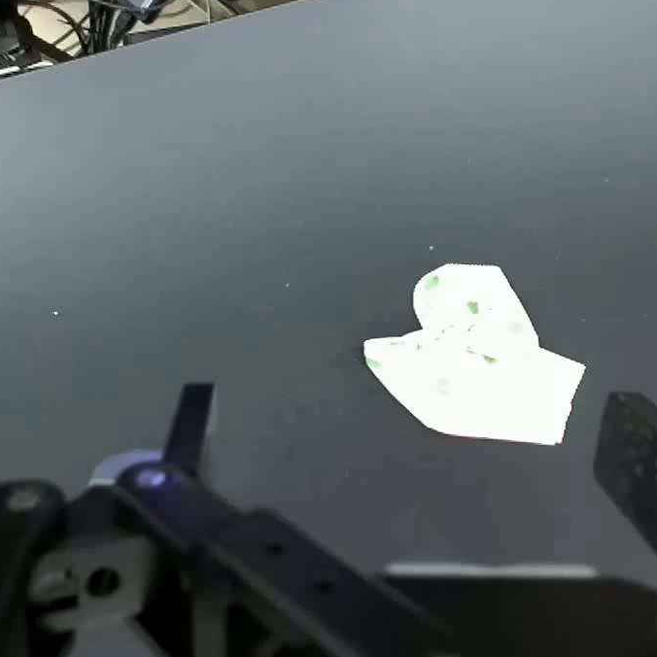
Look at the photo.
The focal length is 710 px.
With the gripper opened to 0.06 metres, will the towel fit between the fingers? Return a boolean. false
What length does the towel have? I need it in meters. 0.177
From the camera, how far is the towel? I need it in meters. 0.598
